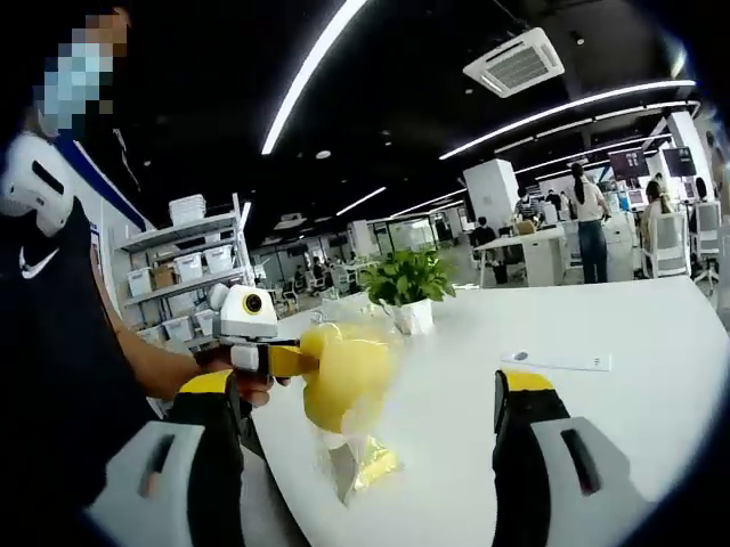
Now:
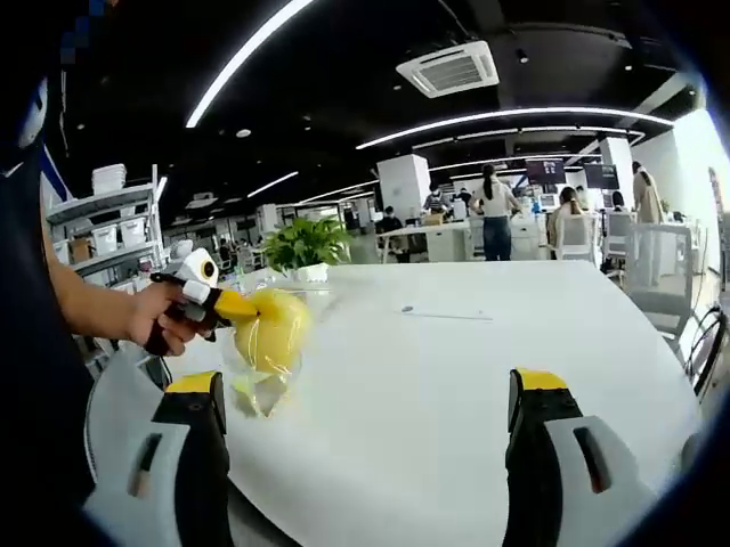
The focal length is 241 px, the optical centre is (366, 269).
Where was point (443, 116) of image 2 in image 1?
[518, 115]
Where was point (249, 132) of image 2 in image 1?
[328, 153]
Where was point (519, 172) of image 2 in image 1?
[600, 165]
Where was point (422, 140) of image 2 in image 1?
[503, 143]
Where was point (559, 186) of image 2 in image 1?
[643, 179]
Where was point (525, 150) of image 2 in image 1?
[602, 140]
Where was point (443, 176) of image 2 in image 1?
[528, 177]
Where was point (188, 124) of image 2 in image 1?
[264, 151]
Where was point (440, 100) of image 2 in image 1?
[513, 99]
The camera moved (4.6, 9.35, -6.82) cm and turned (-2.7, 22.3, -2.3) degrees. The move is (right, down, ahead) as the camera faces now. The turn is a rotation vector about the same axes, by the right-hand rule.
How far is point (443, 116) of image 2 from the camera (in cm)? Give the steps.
In image 1: (518, 115)
Lens distortion: too large to triangulate
Depth by eye ≈ 327.8 cm
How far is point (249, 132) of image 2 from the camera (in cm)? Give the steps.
In image 1: (328, 153)
Lens distortion: too large to triangulate
Depth by eye ≈ 296.7 cm
